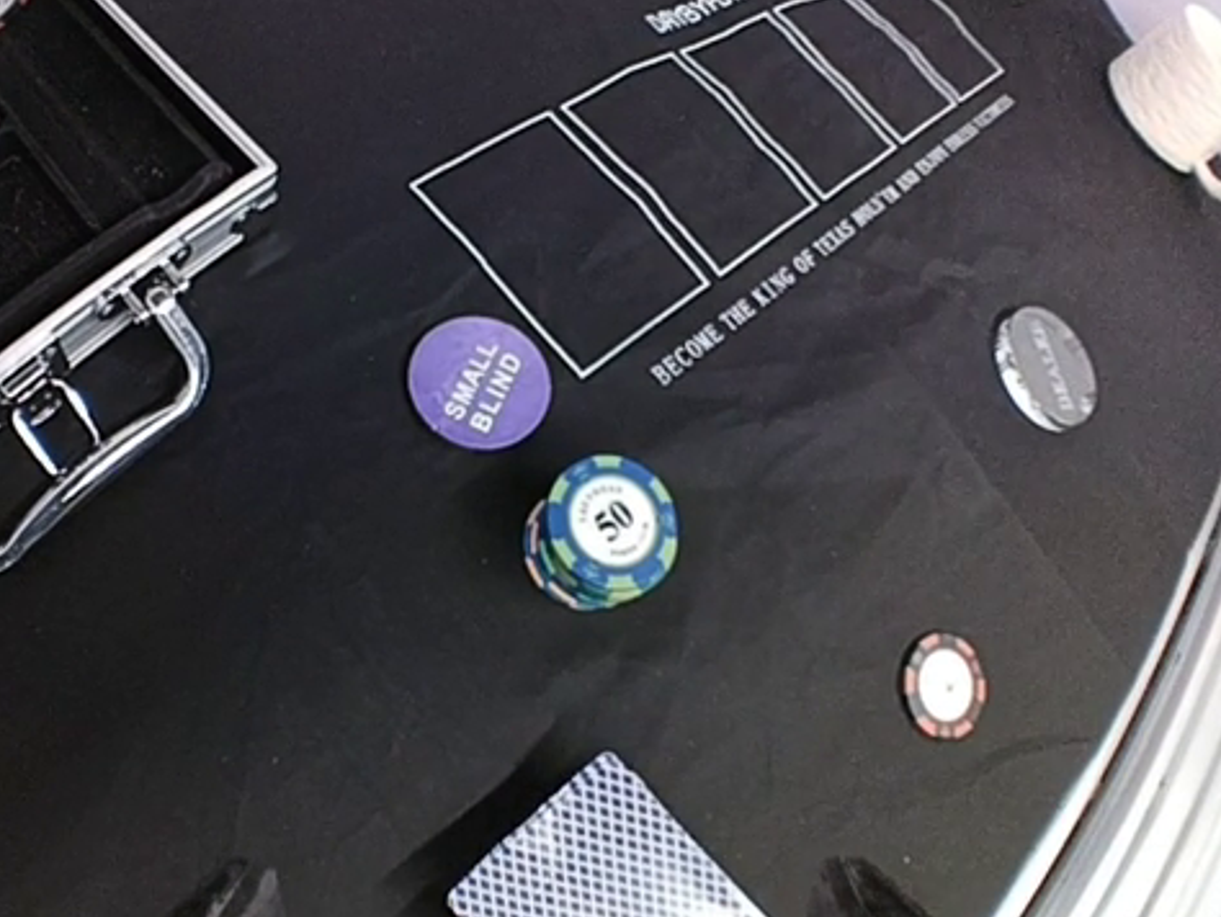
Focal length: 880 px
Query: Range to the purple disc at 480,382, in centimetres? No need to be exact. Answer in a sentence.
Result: The distance from the camera to the purple disc at 480,382 is 28 cm.
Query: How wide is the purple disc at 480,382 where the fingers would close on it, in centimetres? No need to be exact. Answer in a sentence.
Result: Width-wise, the purple disc at 480,382 comes in at 5 cm.
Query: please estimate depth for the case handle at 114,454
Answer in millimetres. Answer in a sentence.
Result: The depth of the case handle at 114,454 is 238 mm.
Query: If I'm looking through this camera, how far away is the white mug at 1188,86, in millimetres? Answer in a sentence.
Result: The range from the camera to the white mug at 1188,86 is 441 mm.
